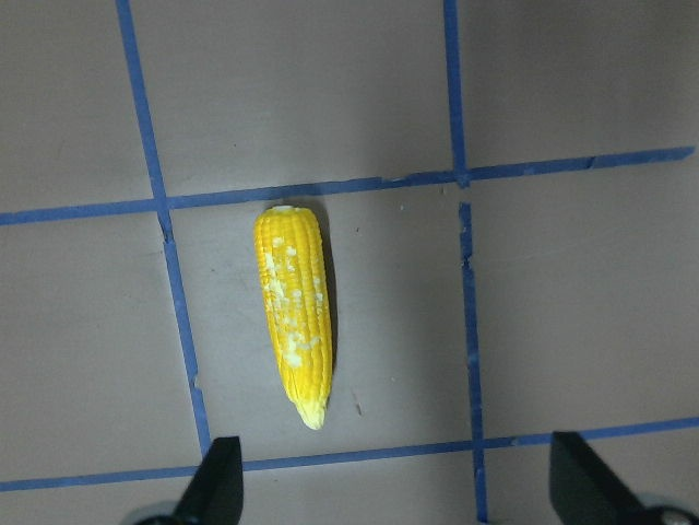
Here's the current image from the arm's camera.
The axial distance from the jaws to the corn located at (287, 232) is 20.4 centimetres.
Going by the hand-eye camera, the hand must shift toward the corn up.
Relative to the end effector, the corn falls on the left.
